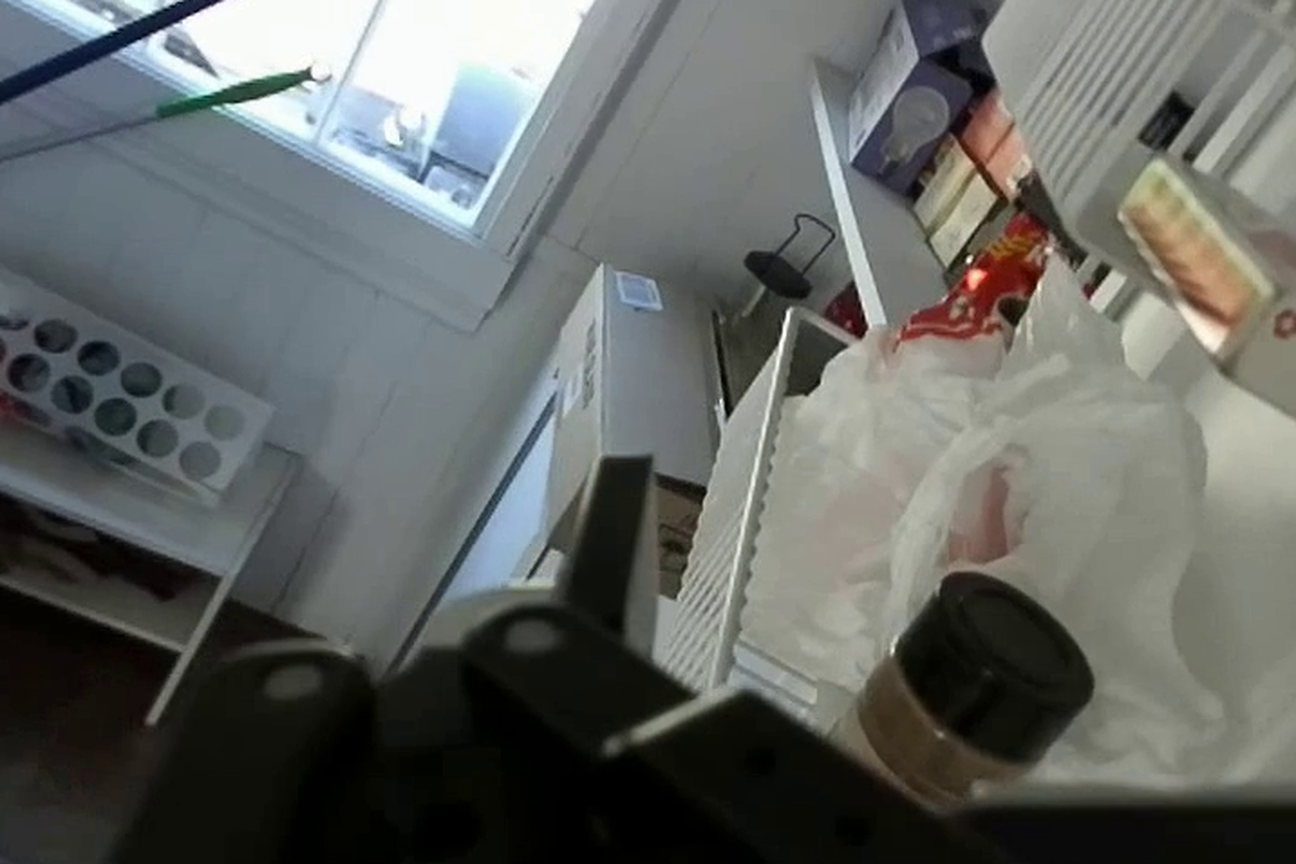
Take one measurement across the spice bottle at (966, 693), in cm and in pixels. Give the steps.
True span ≈ 4.0 cm
Edges: (897, 642), (1043, 751)
Span in the image = sqrt((1043 - 897)^2 + (751 - 642)^2) = 182 px
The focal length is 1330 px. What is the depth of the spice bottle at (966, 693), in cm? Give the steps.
Distance = focal length * true span / span in the image = 1330 * 4.0 / 182 = 29.2 cm
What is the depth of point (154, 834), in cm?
9.0
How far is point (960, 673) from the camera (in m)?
0.295
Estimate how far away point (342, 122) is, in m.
1.696
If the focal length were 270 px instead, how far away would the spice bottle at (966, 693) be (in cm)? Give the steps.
Distance = focal length * true span / span in the image = 270 * 4.0 / 182 = 5.9 cm
